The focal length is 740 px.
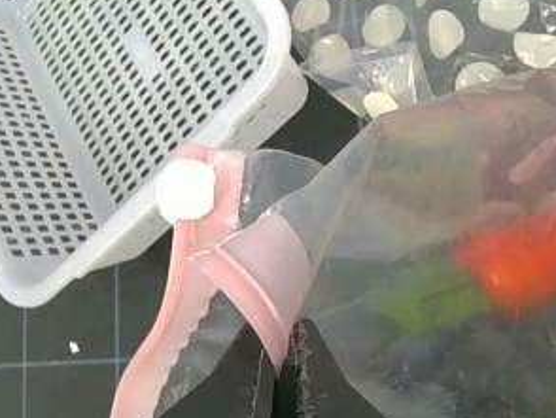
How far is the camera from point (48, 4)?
66.2cm

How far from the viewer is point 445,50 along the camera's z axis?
0.448m

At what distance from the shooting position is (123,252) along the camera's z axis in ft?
1.689

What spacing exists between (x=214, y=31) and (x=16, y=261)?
0.220 meters

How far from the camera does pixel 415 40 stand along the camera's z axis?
46.2 centimetres

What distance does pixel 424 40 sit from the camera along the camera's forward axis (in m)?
0.458

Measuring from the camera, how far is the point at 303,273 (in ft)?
0.468

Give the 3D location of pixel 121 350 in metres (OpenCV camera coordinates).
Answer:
(-0.119, 0.109, 0.565)

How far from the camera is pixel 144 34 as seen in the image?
1.954ft

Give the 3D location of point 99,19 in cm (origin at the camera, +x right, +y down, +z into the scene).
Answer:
(-14.8, -15.7, 62.6)

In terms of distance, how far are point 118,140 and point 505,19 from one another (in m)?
0.309

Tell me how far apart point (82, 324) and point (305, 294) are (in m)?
0.484

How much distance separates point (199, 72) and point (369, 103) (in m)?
0.155

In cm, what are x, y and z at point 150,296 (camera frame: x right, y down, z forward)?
(-9.6, 6.6, 55.9)

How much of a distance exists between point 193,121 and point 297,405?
0.472m

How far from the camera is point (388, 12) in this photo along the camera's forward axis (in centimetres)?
48.4

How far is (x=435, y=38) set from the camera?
17.82 inches

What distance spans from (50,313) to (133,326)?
0.300ft
